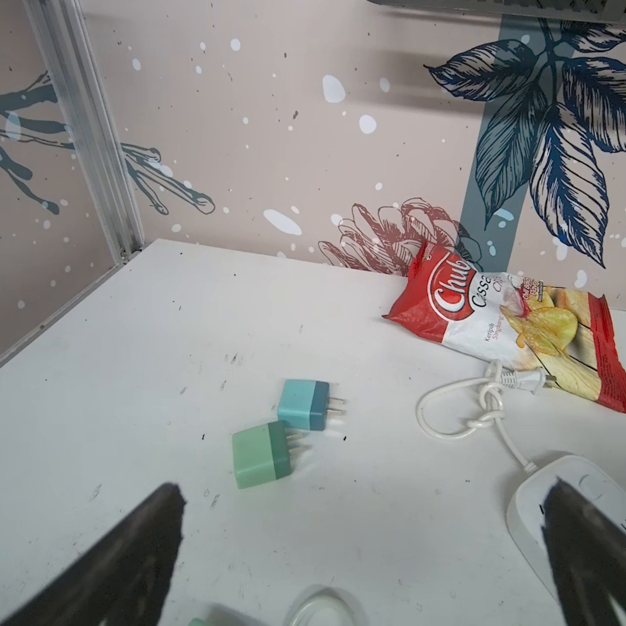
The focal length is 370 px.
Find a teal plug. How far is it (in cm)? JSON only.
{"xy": [306, 398], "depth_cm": 36.1}
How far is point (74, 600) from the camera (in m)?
0.062
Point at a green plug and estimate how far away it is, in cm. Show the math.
Pixel: (259, 444)
Edges: (233, 462), (287, 447)
Size in pixels = √((287 − 233)² + (462 − 447)²) = 56 px
Actual size ≈ 4.5 cm
Depth = focal length × actual size / size in pixels = 370 × 4.5 / 56 = 29.7 cm
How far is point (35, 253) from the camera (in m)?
0.503
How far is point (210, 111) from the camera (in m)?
0.529
